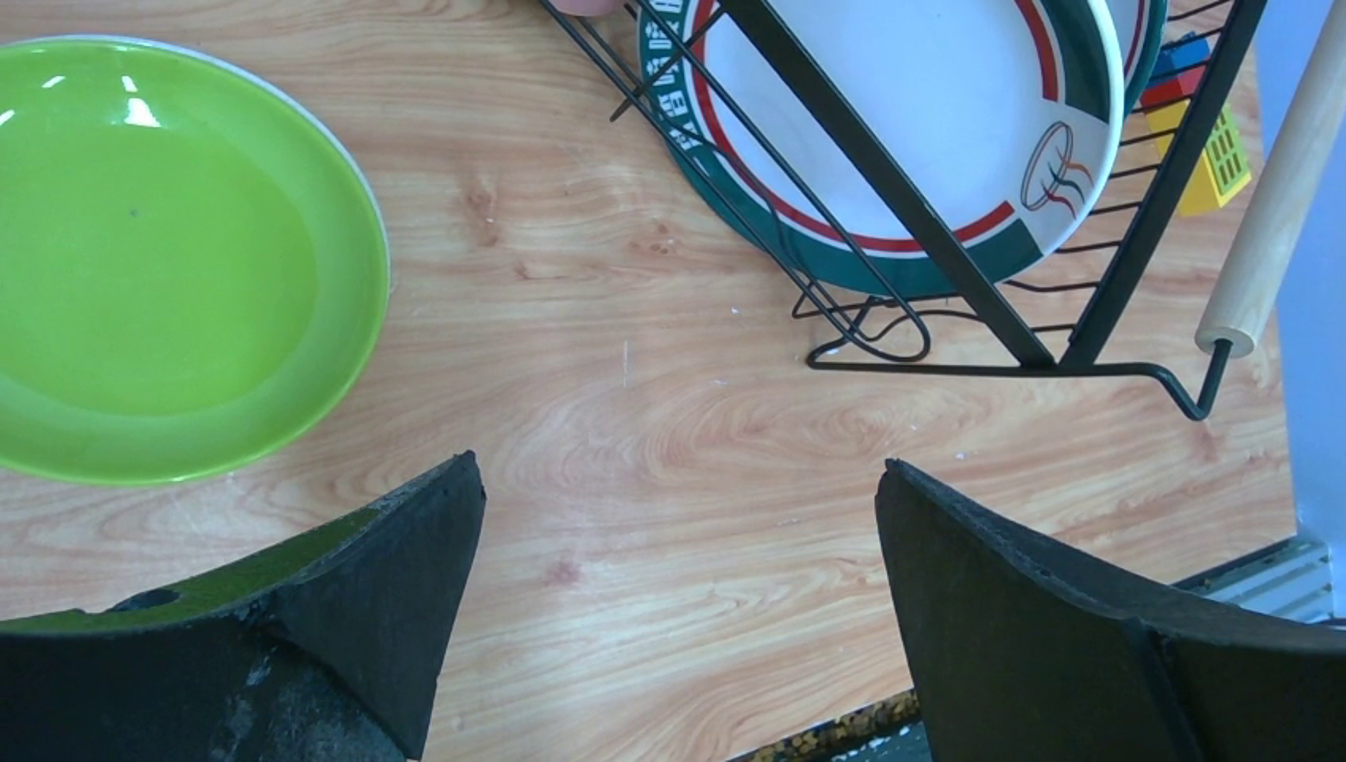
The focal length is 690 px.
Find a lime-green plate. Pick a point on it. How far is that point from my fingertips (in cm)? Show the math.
Where the fingertips would meet: at (679, 468), depth: about 14.9 cm
Lime-green plate: at (194, 242), depth: about 25.1 cm
Ahead = object depth - fingertip depth = 25.1 - 14.9 = 10.2 cm
Right of the fingertips: about -18.0 cm
Down from the fingertips: about -7.1 cm
Distance = sqrt(ahead^2 + right^2 + down^2) = sqrt(10.2^2 + (-18.0)^2 + (-7.1)^2) = 21.9 cm
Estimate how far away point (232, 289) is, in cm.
25.5
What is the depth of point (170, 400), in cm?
24.4
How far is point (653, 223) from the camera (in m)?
0.350
